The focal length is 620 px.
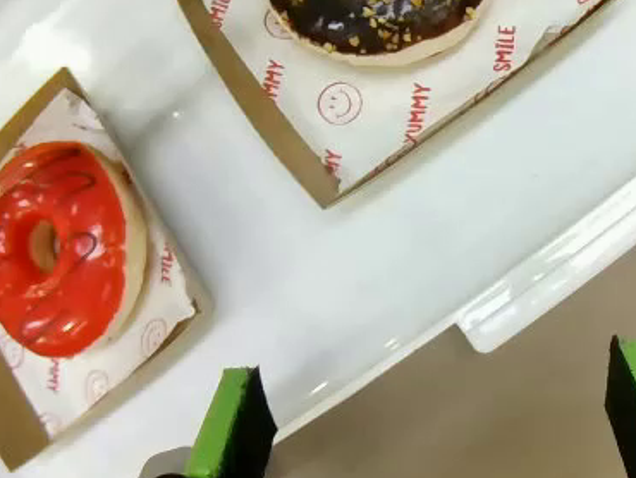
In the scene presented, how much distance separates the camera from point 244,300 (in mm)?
260

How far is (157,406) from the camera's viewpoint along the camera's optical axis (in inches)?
10.65

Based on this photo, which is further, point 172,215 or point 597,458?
point 172,215

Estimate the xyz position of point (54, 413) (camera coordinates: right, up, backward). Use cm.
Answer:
(-13.3, -8.9, -28.6)

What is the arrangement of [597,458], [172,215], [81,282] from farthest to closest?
[172,215], [81,282], [597,458]

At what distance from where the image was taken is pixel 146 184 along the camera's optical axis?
277 millimetres

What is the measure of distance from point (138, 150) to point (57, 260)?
6.5 centimetres

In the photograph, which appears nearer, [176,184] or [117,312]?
[117,312]

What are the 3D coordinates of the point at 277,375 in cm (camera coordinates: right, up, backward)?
(-1.7, -5.6, -25.3)

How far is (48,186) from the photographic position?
0.249 m

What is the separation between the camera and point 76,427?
0.281 m

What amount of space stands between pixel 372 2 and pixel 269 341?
13.9 cm

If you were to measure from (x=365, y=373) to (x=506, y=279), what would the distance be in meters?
0.063

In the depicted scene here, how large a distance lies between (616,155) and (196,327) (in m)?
0.185

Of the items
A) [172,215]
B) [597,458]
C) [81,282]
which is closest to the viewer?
[597,458]

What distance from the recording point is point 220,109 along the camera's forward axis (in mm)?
267

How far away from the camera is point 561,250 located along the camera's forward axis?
20.2 centimetres

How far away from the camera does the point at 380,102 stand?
241 mm

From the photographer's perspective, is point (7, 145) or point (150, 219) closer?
point (150, 219)

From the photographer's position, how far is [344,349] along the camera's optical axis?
24.4 centimetres

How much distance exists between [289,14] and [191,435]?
0.596 ft

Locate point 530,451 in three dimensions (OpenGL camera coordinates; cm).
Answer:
(8.1, -8.4, -22.4)

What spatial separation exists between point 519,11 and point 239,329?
0.569 feet
